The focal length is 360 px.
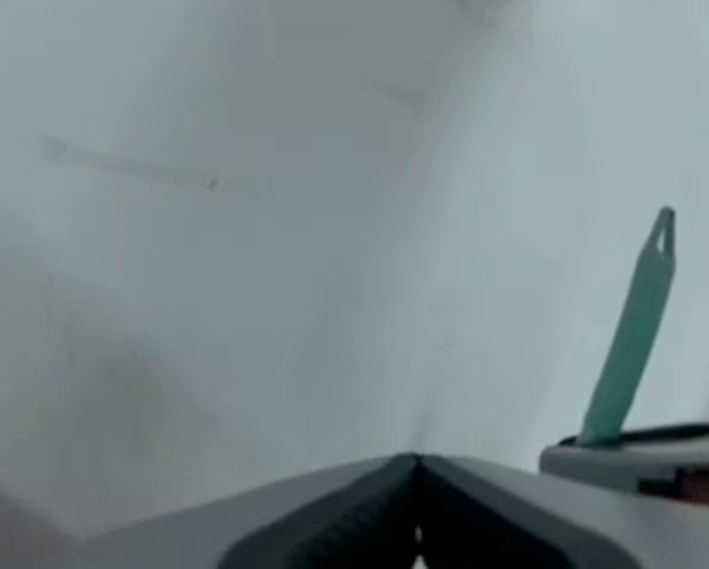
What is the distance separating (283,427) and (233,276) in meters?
0.11

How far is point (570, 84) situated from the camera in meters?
0.26

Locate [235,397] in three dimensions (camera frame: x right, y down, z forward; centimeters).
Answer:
(-7.3, 6.9, 21.2)

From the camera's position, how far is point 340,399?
24.0 centimetres

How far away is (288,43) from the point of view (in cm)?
17.7

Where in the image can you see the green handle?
(631, 335)

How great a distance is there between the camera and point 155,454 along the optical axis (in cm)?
19.9

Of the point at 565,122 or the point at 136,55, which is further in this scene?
the point at 565,122

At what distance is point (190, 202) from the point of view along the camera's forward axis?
180 mm

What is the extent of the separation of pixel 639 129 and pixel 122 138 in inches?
19.00

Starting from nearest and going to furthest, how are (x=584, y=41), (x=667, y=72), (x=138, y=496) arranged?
(x=138, y=496), (x=584, y=41), (x=667, y=72)

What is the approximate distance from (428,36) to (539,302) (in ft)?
0.78

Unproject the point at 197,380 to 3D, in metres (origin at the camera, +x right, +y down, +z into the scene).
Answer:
(-0.092, 0.056, 0.201)

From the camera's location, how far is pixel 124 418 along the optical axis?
0.19 m

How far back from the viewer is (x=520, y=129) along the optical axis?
0.25 metres

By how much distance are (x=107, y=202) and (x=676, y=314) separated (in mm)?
712

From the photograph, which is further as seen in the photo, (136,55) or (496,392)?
(496,392)

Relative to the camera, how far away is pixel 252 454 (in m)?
0.22
